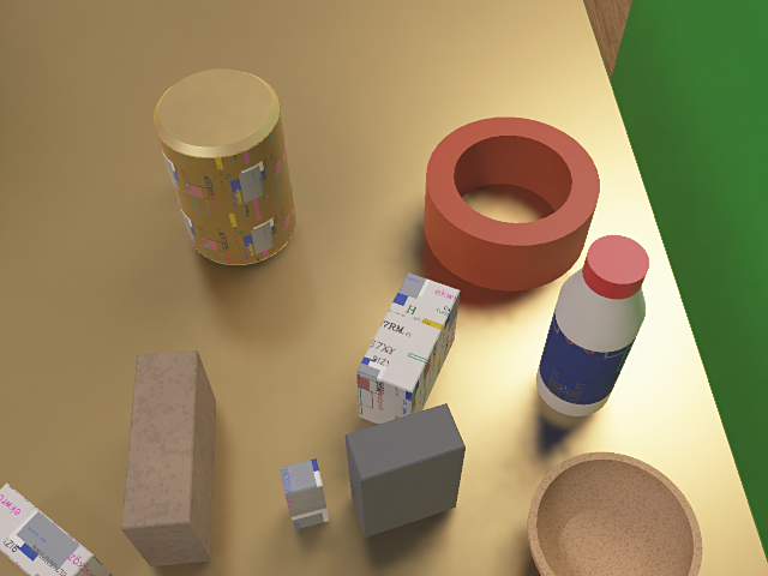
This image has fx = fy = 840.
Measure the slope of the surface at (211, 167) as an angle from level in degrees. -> 90
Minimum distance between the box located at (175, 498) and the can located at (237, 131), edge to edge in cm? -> 9.8
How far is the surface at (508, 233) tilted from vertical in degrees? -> 90
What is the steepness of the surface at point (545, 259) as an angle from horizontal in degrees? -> 90
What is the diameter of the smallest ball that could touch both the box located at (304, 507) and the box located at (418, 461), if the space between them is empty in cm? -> 1.5
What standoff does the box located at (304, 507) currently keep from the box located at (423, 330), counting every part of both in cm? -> 5.2
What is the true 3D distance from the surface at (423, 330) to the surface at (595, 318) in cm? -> 9.6
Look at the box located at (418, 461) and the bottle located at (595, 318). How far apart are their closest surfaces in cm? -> 7.7
